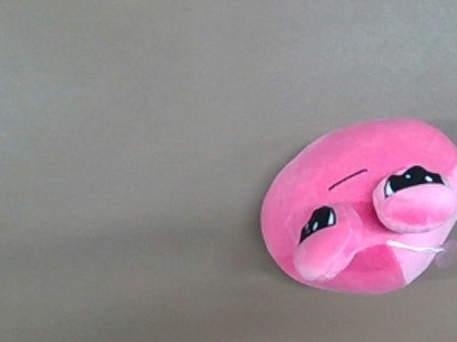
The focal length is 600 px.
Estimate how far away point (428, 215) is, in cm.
43.6
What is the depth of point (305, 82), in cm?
58.8
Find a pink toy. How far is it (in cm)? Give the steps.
Position in the image: (358, 212)
Endpoints: (364, 123), (364, 293)
Apparent size = 293 - 123 = 170 px
Actual size ≈ 14.2 cm
Depth = focal length * actual size / apparent size = 600 * 14.2 / 170 = 50.1 cm
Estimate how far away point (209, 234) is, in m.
0.620
